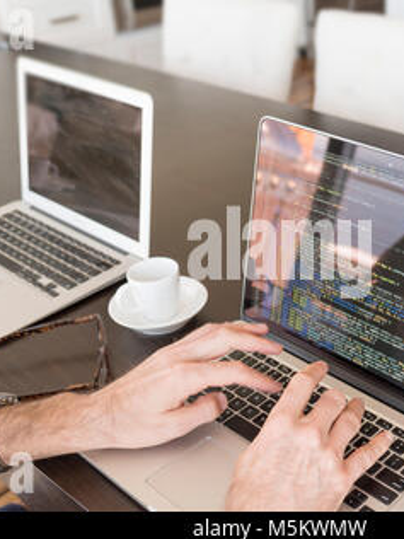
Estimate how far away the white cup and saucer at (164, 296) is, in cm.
89.3
